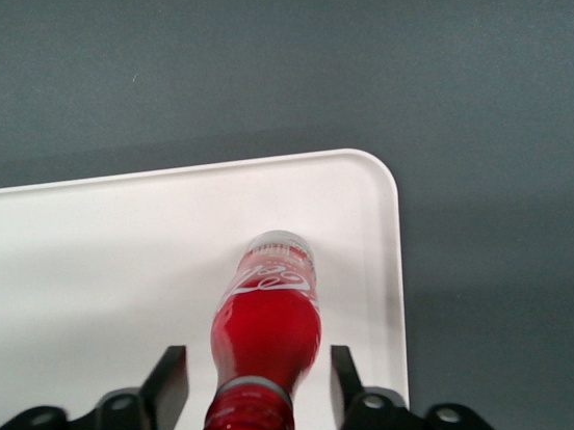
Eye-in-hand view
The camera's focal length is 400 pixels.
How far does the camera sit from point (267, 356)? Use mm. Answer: ~145 mm
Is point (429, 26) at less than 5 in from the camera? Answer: no
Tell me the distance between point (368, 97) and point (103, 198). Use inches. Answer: ~7.9 in
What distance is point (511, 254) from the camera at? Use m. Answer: ~0.293 m
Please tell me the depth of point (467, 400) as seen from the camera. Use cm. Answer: ~31.1 cm
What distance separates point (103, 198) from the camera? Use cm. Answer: ~28.9 cm
